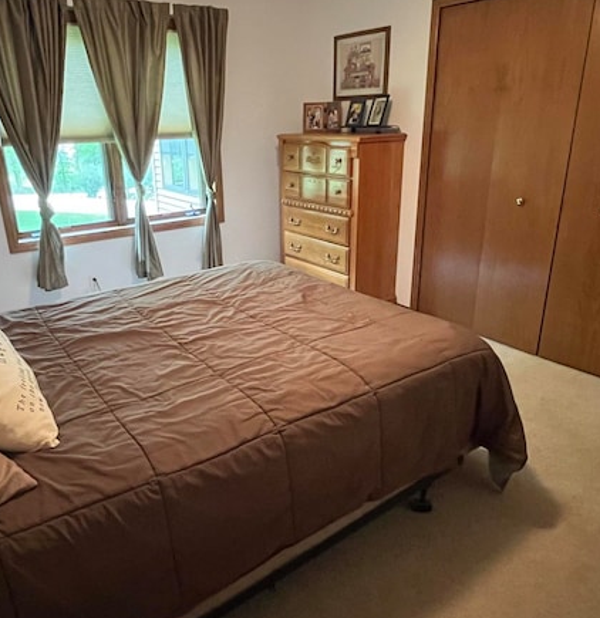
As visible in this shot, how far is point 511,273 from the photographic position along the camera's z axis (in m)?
3.19

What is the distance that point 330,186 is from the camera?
347 cm

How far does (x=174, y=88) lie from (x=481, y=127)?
7.03 feet

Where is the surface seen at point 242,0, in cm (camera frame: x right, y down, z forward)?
(-45, -237, 356)

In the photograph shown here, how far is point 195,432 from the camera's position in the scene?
1.31 metres

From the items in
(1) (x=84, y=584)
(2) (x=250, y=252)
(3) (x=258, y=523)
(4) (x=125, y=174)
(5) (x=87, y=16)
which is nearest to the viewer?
(1) (x=84, y=584)

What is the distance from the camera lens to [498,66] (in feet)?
9.60

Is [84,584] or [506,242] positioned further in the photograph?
[506,242]

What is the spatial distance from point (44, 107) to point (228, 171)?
1485 mm

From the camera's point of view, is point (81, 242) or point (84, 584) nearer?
point (84, 584)

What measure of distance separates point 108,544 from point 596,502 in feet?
6.23

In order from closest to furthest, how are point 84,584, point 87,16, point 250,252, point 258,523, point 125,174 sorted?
point 84,584 → point 258,523 → point 87,16 → point 125,174 → point 250,252

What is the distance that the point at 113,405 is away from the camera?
4.72 feet

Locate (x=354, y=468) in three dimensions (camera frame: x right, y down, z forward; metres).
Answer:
(0.16, 0.48, 1.52)

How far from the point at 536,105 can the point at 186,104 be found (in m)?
2.32

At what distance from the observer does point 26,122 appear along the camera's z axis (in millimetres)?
2778

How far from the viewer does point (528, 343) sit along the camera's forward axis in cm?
324

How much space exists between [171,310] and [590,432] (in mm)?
2082

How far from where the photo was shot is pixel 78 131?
3.08m

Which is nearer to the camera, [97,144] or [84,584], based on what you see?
[84,584]

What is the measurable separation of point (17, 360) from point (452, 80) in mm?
3008

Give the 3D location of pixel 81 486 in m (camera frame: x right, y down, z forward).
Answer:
(-0.52, 0.42, 1.09)

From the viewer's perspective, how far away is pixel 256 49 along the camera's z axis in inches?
148
